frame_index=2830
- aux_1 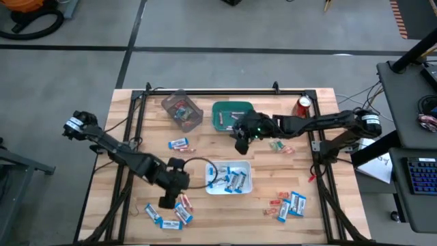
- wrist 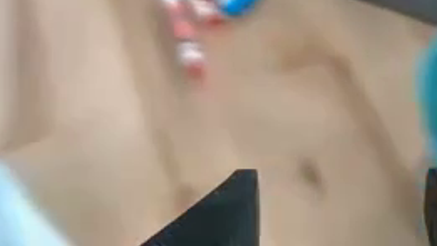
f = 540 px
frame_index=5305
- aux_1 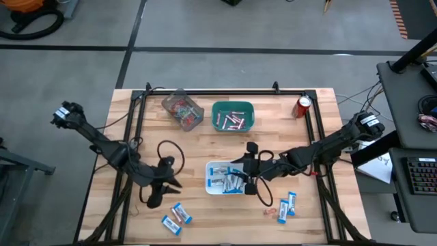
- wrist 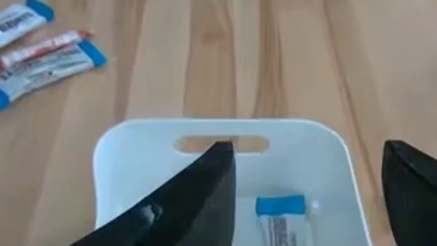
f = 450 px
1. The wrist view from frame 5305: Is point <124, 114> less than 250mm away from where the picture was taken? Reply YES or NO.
NO
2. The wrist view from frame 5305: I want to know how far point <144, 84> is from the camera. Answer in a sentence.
Measured from the camera, point <144, 84> is 377mm away.
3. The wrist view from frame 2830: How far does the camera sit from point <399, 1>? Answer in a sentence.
The camera is separated from point <399, 1> by 319mm.
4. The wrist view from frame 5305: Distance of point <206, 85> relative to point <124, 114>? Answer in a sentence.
A string stretched from point <124, 114> to point <206, 85> would measure 70mm.
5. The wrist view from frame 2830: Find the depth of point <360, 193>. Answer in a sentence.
The estimated depth of point <360, 193> from the camera is 277mm.
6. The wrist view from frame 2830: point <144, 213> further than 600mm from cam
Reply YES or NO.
NO
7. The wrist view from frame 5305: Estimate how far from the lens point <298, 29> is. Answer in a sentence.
From where the picture was taken, point <298, 29> is about 431mm away.
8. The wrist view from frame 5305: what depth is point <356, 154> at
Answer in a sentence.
The camera is separated from point <356, 154> by 343mm.
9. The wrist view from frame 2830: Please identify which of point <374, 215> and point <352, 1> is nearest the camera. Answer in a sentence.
In the comparison between point <374, 215> and point <352, 1>, the closer to the camera is point <374, 215>.
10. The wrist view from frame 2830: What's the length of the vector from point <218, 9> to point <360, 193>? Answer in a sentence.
From point <218, 9> to point <360, 193> it is 152mm.
